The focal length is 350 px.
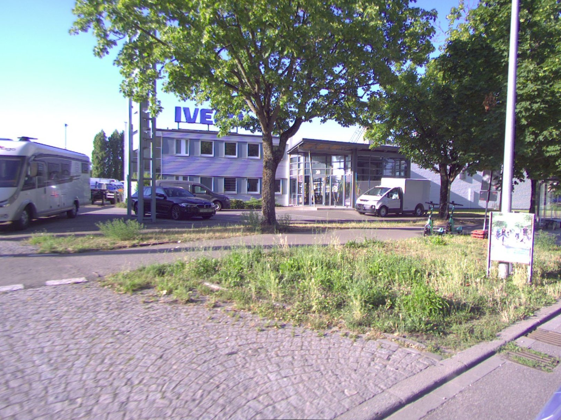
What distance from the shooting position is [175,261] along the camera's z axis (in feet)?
20.1

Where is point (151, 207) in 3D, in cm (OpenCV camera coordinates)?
(-499, -11, 1379)

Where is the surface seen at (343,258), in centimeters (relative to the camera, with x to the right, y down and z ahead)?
(126, 93, 693)

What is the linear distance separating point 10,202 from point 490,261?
12.6 metres

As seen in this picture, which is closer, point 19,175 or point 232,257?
point 232,257

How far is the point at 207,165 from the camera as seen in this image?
93.0ft

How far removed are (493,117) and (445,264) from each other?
464 centimetres

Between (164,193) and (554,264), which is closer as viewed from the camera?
(554,264)

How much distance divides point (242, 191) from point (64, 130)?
3809 cm

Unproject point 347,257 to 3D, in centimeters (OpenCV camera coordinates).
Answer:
(139, 95, 711)

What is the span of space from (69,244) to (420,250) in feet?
27.0

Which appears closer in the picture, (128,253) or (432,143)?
(128,253)

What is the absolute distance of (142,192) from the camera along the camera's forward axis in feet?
44.1

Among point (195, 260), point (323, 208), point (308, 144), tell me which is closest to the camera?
point (195, 260)

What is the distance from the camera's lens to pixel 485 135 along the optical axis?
9411mm

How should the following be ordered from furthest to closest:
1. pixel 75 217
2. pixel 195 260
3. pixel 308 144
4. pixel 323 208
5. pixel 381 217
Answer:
pixel 308 144
pixel 323 208
pixel 381 217
pixel 75 217
pixel 195 260

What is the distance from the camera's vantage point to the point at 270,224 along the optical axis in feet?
37.8

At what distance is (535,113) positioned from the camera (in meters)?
9.68

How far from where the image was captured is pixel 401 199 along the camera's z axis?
21.8m

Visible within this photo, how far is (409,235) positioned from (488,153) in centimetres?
341

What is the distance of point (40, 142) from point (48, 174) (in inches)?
72.4

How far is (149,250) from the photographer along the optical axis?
769cm

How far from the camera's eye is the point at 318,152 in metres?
27.5
